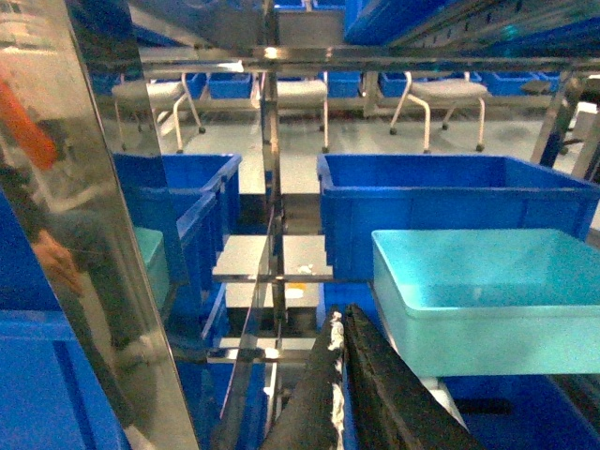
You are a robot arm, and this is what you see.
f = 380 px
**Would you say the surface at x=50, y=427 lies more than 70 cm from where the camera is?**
nope

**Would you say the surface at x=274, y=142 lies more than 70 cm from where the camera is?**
yep

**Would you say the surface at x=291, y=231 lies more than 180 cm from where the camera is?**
nope

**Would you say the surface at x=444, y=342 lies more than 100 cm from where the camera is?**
nope

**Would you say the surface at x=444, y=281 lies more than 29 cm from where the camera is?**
yep

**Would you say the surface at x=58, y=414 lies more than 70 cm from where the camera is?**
nope

